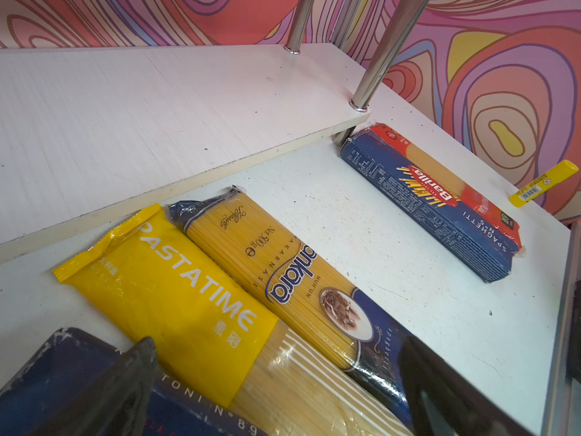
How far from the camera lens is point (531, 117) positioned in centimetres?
54.3

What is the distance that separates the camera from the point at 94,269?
0.589 ft

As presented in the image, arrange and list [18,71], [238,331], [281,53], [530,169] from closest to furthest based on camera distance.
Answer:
[238,331] → [18,71] → [281,53] → [530,169]

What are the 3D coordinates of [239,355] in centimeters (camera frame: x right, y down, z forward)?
(-3.7, 9.2, 17.4)

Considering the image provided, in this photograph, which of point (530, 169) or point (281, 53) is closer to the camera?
point (281, 53)

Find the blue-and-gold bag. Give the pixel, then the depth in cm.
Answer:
(302, 279), 23.2 cm

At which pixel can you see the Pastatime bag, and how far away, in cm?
[182, 287], 18.7 cm

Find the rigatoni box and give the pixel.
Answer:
[50,370]

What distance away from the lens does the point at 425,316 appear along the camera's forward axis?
0.288 meters

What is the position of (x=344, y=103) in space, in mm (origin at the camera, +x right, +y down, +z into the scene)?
(80, -161, 370)

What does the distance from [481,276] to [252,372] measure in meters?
0.341

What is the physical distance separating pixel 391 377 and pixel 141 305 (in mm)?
202

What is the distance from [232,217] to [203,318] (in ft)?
0.315

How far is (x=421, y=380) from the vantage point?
0.264ft

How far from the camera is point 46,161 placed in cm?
16.8

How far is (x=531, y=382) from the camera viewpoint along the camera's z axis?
289 millimetres

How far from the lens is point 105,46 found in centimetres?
39.8

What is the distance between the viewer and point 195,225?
8.81 inches

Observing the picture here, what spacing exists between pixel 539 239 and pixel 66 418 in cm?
64.4

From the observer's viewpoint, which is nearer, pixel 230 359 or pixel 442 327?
pixel 230 359
